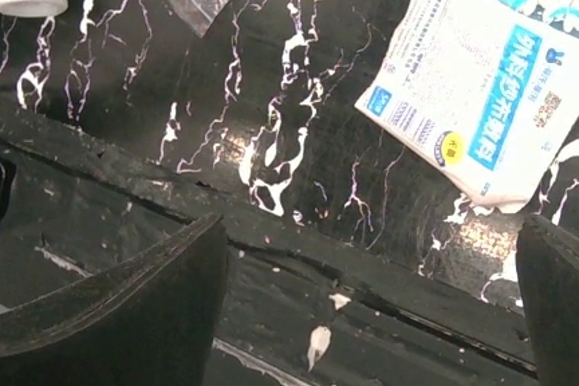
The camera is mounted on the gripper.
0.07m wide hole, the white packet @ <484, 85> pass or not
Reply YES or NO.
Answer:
NO
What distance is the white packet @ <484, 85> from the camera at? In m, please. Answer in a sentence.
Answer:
The camera is separated from the white packet @ <484, 85> by 0.295m.
